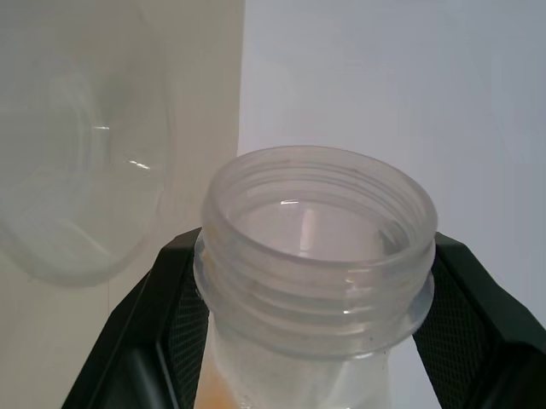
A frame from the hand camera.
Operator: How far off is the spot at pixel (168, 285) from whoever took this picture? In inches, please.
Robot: 2.6 inches
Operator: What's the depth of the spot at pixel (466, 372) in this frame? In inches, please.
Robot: 2.6 inches
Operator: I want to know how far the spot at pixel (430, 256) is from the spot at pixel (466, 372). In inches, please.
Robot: 0.9 inches
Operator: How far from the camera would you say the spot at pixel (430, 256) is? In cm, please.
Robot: 7.6 centimetres
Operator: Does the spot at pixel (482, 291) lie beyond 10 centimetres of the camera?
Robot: no
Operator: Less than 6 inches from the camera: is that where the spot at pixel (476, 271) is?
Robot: yes
